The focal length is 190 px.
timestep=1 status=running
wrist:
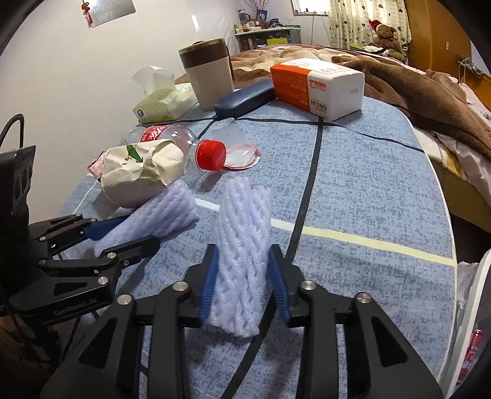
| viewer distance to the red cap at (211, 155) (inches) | 6.5 |
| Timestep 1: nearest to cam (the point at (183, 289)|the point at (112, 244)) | point at (183, 289) |
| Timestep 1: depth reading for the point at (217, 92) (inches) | 11.5 |
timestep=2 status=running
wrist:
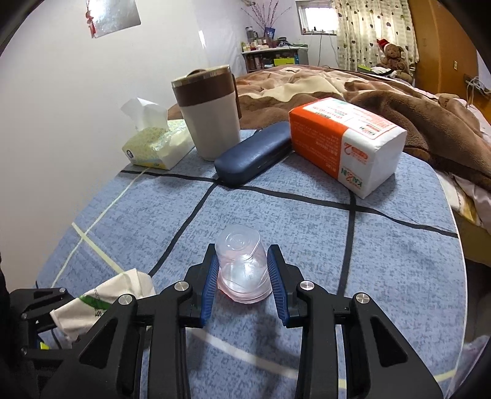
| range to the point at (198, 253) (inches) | 6.6 |
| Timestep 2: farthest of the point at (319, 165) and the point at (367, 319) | point at (319, 165) |
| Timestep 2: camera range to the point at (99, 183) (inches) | 37.6 |
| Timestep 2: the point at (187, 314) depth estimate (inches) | 2.5 |
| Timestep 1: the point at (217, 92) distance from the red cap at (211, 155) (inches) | 7.9 |
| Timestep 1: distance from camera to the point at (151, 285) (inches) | 5.1 |
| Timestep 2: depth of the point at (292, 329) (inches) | 4.2 |
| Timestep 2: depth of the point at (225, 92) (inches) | 8.4 |
